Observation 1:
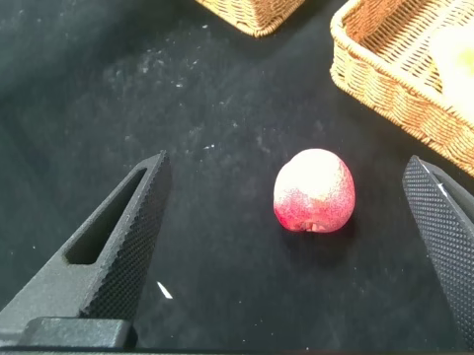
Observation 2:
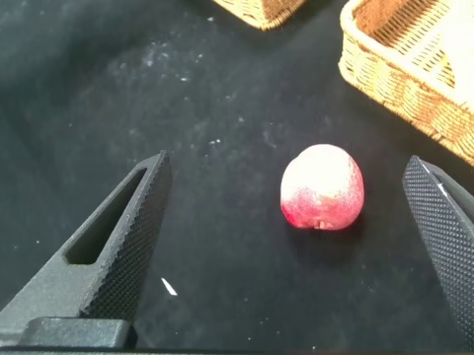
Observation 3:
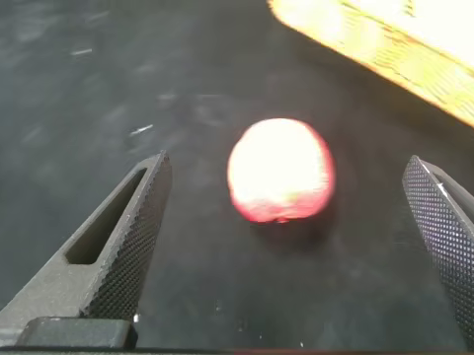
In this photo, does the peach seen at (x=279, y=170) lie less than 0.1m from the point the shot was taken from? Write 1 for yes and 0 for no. 0
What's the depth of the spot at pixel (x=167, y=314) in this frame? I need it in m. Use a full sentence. The scene depth at the spot at pixel (x=167, y=314) is 0.26m.
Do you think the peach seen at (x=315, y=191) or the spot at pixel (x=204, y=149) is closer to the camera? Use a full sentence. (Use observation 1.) Between the peach seen at (x=315, y=191) and the spot at pixel (x=204, y=149), the one more in the foreground is the peach seen at (x=315, y=191).
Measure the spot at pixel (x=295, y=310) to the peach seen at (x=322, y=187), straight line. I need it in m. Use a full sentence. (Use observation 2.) From the spot at pixel (x=295, y=310) to the peach seen at (x=322, y=187) it is 0.11m.
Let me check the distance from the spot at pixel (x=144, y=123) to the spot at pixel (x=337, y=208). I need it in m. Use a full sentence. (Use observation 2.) A string stretched from the spot at pixel (x=144, y=123) to the spot at pixel (x=337, y=208) would measure 0.25m.
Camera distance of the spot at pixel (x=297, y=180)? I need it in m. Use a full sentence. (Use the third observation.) The spot at pixel (x=297, y=180) is at a depth of 0.19m.
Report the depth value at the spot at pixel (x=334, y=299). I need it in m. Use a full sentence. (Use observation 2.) The picture puts the spot at pixel (x=334, y=299) at a depth of 0.26m.
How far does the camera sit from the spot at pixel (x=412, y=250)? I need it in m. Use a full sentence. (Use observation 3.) Looking through the camera, the spot at pixel (x=412, y=250) is about 0.23m away.
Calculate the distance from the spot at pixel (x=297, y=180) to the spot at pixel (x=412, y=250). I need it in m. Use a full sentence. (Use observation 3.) The distance from the spot at pixel (x=297, y=180) to the spot at pixel (x=412, y=250) is 0.11m.
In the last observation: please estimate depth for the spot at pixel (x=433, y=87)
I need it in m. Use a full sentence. The camera's distance to the spot at pixel (x=433, y=87) comes out to 0.22m.
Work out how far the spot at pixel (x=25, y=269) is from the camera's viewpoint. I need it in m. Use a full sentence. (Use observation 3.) The spot at pixel (x=25, y=269) appears at a camera distance of 0.28m.
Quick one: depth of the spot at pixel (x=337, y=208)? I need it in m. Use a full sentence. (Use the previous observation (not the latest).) The scene depth at the spot at pixel (x=337, y=208) is 0.24m.
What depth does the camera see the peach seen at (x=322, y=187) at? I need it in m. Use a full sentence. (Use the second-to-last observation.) The z-distance from the camera to the peach seen at (x=322, y=187) is 0.24m.
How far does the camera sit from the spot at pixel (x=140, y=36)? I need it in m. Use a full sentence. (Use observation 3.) Relative to the camera, the spot at pixel (x=140, y=36) sits at a depth of 0.29m.
